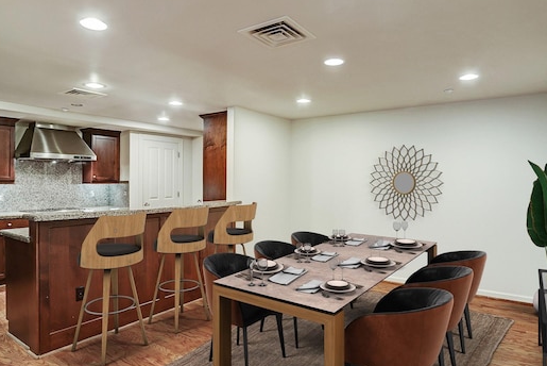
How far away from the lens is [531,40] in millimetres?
2634

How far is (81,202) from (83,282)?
3.49m

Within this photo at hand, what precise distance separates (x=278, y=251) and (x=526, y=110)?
3320 millimetres

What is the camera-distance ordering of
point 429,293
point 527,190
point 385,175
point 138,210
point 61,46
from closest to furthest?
1. point 429,293
2. point 61,46
3. point 138,210
4. point 527,190
5. point 385,175

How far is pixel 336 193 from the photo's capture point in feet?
18.5

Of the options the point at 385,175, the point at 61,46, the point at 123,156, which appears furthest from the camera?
the point at 123,156

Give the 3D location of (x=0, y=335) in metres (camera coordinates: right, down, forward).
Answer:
(-2.50, 1.39, 3.25)

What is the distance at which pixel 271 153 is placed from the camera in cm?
561

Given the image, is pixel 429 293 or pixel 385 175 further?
pixel 385 175

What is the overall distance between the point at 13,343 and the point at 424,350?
3323mm

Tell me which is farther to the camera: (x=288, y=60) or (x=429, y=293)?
(x=288, y=60)

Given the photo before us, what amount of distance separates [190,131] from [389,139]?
3743 millimetres

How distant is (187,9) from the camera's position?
210 cm

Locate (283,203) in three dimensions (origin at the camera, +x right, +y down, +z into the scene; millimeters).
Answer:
(152, 338, 5885)

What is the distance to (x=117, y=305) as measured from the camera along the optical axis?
3.34m

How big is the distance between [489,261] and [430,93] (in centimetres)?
217

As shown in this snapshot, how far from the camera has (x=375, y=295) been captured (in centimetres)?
448

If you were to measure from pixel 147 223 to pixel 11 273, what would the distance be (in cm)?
124

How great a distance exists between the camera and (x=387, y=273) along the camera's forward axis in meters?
2.59

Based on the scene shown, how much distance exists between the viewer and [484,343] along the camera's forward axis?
3168mm

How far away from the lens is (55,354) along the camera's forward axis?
2887 millimetres

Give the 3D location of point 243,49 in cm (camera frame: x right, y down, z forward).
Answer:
(-23, -100, 275)

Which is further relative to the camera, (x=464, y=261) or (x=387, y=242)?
(x=387, y=242)
